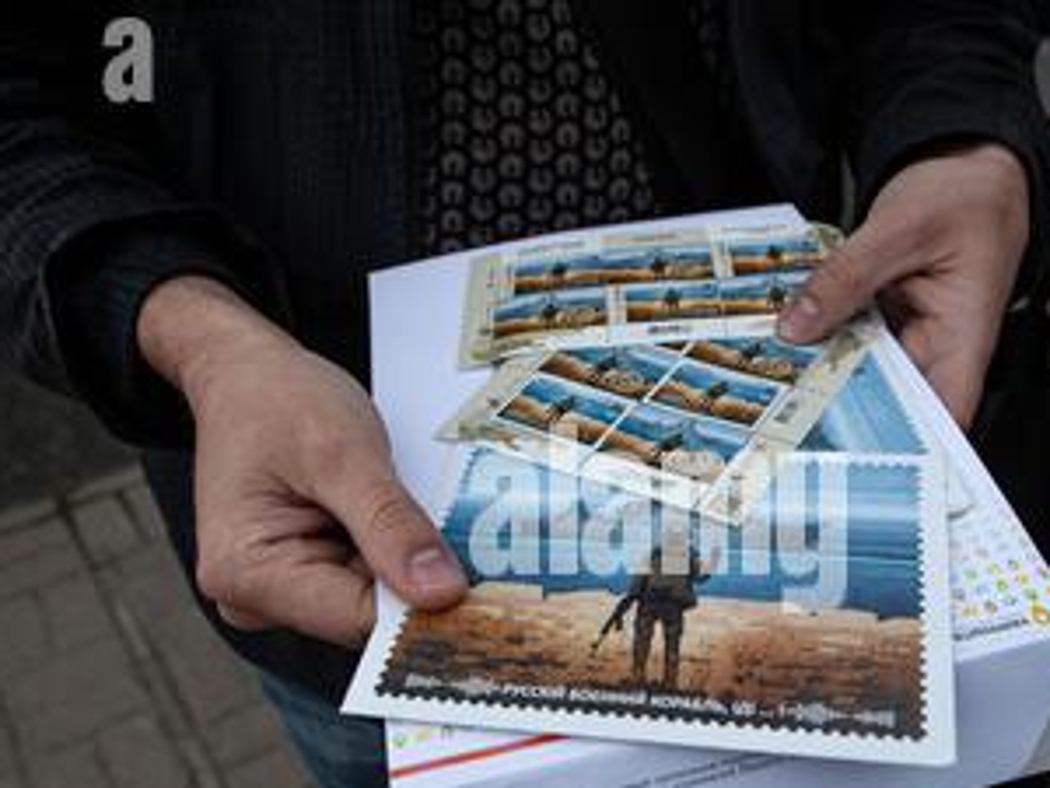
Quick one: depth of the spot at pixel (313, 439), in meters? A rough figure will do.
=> That's 0.39m.
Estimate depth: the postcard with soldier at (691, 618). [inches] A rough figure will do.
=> 15in or so.
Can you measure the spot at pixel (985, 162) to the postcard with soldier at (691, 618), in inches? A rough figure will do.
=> I'd say 9in.
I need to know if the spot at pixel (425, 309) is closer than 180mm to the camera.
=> No.
